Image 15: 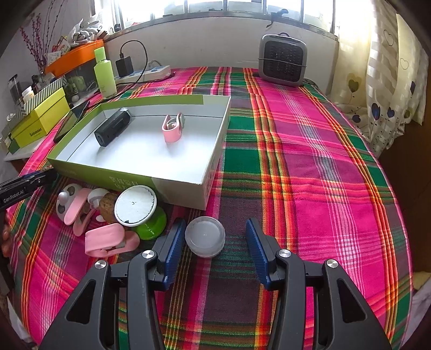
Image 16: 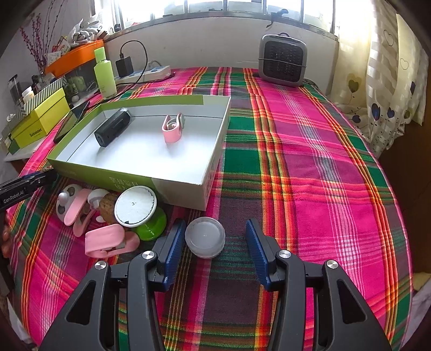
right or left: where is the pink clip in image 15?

left

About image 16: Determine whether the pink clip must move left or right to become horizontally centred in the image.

right

